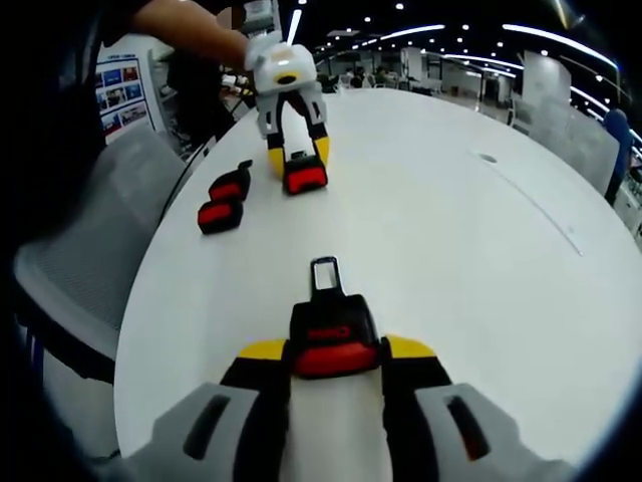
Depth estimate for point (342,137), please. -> Around 15.7 in
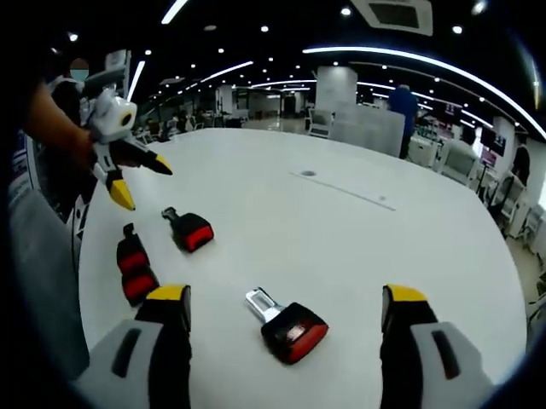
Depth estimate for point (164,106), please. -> Around 181.5 in
